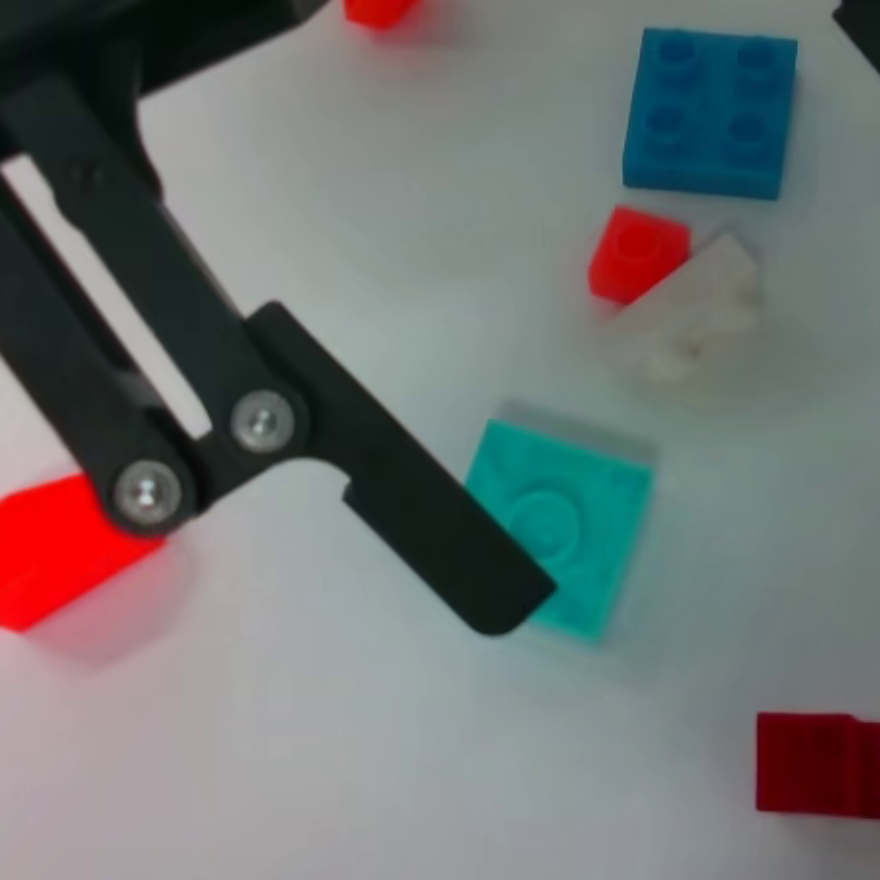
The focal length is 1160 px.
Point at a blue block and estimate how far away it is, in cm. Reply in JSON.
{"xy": [713, 93], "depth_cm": 22.9}
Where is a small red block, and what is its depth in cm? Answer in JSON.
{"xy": [642, 246], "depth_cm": 22.0}
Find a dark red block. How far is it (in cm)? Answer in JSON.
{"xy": [825, 763], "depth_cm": 18.6}
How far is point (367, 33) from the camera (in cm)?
25.2
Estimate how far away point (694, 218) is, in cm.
23.2
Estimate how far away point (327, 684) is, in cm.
20.6
